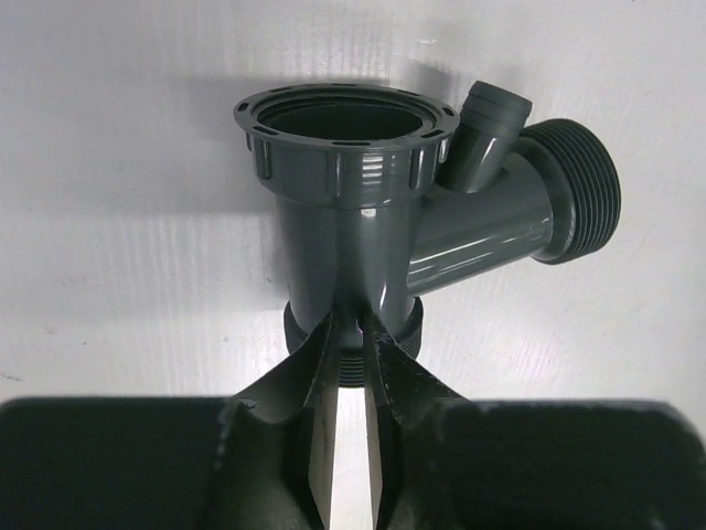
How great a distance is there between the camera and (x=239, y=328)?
0.21 metres

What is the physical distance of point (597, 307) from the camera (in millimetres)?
256

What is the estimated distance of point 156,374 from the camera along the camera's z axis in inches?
8.23

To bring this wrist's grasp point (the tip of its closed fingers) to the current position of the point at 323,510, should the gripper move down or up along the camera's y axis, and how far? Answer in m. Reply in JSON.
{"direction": "down", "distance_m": 0.038}

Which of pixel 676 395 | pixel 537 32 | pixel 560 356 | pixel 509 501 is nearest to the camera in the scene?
pixel 509 501

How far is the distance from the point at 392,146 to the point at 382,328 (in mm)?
52

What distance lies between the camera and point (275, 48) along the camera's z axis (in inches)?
6.02

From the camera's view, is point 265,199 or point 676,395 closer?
point 265,199

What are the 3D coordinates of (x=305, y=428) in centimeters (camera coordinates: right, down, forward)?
(-0.7, 2.4, 6.6)

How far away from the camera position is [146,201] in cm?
16.9

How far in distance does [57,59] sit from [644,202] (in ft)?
0.87

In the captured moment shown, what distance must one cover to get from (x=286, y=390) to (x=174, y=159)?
0.12 metres

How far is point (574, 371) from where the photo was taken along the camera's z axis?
0.28 meters

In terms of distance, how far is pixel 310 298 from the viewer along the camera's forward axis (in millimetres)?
145

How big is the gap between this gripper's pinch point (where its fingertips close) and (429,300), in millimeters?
86

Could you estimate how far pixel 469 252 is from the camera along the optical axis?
148mm

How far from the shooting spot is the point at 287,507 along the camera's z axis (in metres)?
0.06

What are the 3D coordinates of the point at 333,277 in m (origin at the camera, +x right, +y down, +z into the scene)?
(-0.005, 0.001, 0.136)

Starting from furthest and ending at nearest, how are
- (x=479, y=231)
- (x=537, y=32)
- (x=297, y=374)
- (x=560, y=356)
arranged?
1. (x=560, y=356)
2. (x=537, y=32)
3. (x=479, y=231)
4. (x=297, y=374)

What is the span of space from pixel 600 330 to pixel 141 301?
0.26 meters

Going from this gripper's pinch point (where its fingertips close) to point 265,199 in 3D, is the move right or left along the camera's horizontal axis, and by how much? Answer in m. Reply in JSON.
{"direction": "left", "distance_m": 0.034}

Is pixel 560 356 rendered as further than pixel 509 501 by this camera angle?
Yes

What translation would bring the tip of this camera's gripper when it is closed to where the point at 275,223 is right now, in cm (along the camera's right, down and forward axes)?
(-3.0, -3.8, 3.6)

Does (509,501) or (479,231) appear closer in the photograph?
(509,501)

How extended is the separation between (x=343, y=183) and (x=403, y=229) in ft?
0.09

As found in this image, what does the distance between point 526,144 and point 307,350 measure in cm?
11.0

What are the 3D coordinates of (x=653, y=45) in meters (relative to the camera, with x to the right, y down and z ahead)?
(0.131, -0.098, 0.184)
